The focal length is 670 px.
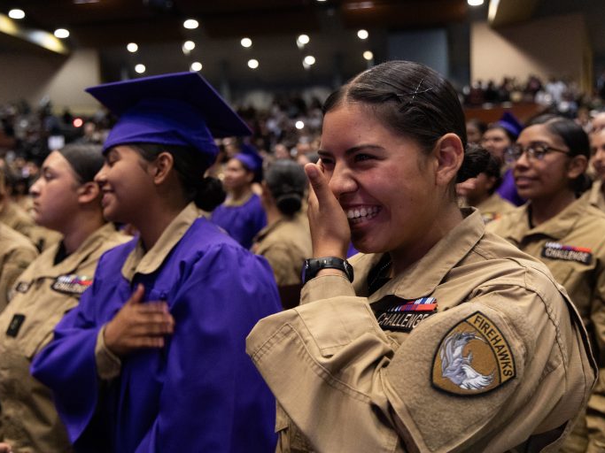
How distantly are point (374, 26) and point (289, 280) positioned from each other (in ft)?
53.5

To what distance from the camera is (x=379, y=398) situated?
114 centimetres

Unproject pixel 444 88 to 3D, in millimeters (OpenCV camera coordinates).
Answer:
(309, -302, 1466)

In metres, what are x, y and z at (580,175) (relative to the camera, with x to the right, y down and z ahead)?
(1.32, -0.24, 3.18)

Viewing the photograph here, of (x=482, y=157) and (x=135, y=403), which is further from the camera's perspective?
(x=135, y=403)

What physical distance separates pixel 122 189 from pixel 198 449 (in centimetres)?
87

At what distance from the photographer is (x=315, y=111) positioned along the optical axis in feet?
66.5

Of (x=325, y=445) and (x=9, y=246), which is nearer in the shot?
(x=325, y=445)

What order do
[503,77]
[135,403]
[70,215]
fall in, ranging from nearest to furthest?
[135,403] → [70,215] → [503,77]

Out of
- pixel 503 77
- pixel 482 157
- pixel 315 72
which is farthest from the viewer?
pixel 315 72

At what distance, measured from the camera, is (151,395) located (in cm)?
199

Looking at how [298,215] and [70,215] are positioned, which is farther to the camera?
[298,215]

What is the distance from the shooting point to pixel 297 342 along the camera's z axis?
1254 mm

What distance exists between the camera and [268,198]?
5298 mm

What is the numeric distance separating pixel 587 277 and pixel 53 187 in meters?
2.35

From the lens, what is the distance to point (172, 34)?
1940 cm

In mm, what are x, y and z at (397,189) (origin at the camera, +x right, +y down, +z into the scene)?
(192, -74, 1360)

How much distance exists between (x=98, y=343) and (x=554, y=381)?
138 centimetres

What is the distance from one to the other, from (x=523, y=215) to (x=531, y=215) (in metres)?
0.03

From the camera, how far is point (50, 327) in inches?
105

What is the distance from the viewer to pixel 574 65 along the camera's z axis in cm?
1977

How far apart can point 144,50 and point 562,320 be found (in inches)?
875

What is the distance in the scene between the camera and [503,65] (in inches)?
792
